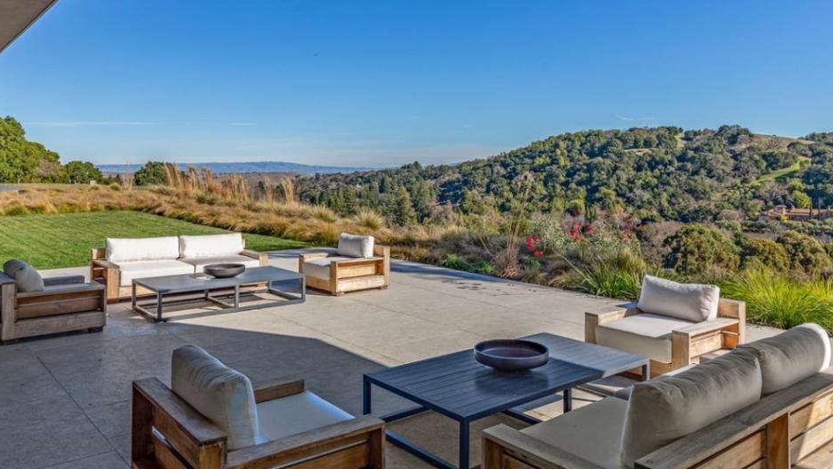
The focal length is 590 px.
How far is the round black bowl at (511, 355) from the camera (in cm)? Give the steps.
Edge pixels: (473, 355), (549, 355)
Real size ≈ 41.0 cm
Size in the image = 549 - 473 = 76 px
Depth = focal length * real size / size in the image = 590 * 41.0 / 76 = 318.3 cm
